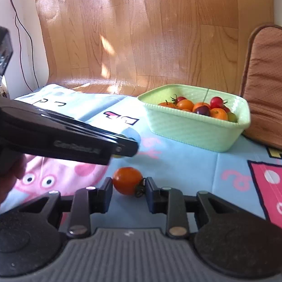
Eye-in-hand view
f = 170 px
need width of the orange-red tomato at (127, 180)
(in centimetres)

2.3

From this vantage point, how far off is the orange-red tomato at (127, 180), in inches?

5.4

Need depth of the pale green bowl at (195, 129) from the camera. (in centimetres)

20.7

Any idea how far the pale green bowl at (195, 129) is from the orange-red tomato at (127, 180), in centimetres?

12.2

